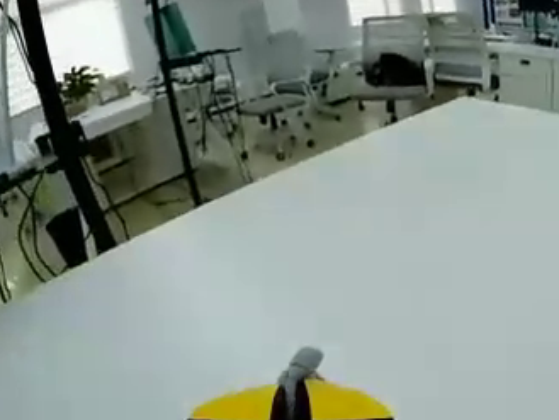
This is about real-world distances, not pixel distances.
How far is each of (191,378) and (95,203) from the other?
18.31 inches

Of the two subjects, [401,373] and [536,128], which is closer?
[401,373]

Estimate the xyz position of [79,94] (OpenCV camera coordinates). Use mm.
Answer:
(-1525, -896, 2336)

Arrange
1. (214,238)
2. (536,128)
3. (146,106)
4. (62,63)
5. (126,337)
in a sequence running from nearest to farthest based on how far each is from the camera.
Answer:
(126,337) < (214,238) < (536,128) < (146,106) < (62,63)

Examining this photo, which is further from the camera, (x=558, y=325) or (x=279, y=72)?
(x=279, y=72)

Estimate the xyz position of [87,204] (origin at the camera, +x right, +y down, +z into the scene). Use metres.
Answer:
(-0.330, -0.011, 0.556)

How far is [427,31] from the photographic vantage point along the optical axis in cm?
220.0

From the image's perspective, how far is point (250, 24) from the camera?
4343 mm

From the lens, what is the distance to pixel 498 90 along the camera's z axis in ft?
6.697

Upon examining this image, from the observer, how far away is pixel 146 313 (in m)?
0.266

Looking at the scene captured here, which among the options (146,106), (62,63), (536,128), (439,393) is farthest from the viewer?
(62,63)

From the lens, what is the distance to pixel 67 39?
333.7 centimetres

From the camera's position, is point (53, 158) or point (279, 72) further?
point (279, 72)

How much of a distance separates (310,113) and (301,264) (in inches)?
137.17

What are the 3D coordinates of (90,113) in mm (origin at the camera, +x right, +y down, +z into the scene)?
(-1203, -630, 2015)

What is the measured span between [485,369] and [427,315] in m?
0.058

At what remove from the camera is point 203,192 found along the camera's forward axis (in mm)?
2433

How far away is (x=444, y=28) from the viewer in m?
2.138

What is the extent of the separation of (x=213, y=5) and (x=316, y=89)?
79.97 inches

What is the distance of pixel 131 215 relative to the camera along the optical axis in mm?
2412

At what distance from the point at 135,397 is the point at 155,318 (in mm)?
75

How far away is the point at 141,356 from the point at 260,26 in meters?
4.942

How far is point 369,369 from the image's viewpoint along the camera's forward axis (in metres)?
0.191
